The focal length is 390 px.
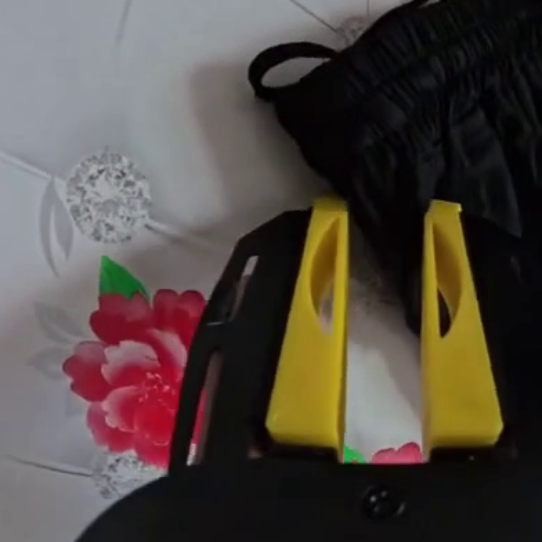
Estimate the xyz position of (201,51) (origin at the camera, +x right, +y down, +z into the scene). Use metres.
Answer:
(-0.034, -0.088, 0.149)

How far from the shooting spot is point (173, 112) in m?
0.151

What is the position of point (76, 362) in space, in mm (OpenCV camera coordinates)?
(-82, 39, 156)

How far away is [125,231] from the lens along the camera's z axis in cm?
15.5

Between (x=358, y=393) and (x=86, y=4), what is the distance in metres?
0.219

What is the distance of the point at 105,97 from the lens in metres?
0.142

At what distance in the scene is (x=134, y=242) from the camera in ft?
0.514

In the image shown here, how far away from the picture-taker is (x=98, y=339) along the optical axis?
0.518ft

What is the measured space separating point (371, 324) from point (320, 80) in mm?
119

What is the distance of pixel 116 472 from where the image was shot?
0.549 ft

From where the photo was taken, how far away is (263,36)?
0.154 meters

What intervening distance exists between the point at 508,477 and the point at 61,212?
0.161 metres

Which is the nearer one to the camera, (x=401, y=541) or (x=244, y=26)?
(x=401, y=541)

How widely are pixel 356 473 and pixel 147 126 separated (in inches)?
5.59

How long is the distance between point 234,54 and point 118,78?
0.050 meters

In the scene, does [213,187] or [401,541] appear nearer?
[401,541]

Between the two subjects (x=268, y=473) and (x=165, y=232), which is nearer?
(x=268, y=473)

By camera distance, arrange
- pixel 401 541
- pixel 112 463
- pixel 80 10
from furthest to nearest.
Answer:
pixel 112 463, pixel 80 10, pixel 401 541

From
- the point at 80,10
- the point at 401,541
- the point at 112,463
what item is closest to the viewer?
the point at 401,541

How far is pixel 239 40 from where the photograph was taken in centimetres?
15.2

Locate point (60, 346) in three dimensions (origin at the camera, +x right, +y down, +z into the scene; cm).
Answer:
(-8.7, 3.2, 15.3)

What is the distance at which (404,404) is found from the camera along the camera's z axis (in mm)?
211
